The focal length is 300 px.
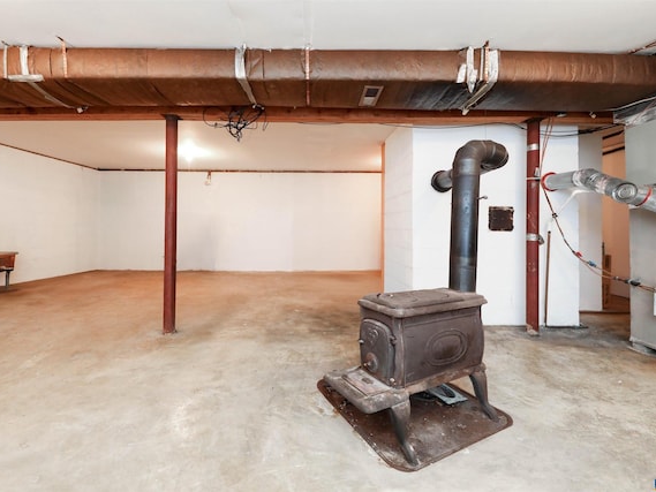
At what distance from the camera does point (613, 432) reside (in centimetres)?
177

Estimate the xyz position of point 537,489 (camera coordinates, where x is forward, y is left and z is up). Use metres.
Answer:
(1.37, -0.92, -1.07)

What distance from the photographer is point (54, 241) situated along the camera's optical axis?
617 cm

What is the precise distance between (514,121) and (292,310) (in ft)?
11.6

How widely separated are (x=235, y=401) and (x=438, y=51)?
118 inches

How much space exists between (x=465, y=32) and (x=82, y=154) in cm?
699

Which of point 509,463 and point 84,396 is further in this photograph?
point 84,396

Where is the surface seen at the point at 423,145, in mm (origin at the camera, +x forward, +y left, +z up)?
(3672, -1140, 1210)

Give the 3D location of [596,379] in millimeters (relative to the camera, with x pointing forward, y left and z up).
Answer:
(2403, -2044, -1023)

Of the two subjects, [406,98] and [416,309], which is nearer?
[416,309]

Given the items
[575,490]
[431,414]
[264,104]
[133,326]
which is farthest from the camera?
[133,326]

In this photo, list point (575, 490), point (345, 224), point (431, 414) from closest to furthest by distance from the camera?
1. point (575, 490)
2. point (431, 414)
3. point (345, 224)

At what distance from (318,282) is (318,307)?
5.95 ft

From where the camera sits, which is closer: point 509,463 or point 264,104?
point 509,463

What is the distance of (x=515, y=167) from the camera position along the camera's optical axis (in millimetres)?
3657

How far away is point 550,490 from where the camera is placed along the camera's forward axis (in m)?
1.36

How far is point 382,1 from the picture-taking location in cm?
189

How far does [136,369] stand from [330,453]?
1.76 m

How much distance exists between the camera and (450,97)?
264 cm

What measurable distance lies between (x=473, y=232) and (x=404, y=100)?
1.36m

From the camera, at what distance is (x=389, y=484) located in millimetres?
1362

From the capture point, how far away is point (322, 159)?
6.20 meters

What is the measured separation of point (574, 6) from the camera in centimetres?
198
